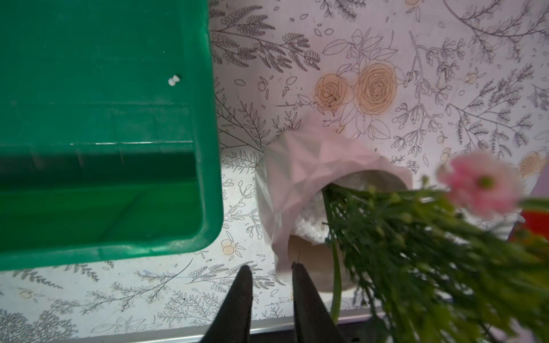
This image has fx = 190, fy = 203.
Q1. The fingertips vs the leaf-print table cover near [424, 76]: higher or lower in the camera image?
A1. lower

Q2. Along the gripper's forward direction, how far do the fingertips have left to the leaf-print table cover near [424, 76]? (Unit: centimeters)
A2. 12.3

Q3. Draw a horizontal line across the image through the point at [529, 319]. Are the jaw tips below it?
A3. no

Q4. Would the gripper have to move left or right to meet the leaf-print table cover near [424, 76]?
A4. right

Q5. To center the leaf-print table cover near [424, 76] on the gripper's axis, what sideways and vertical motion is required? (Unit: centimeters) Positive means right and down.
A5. (13.3, -8.0)

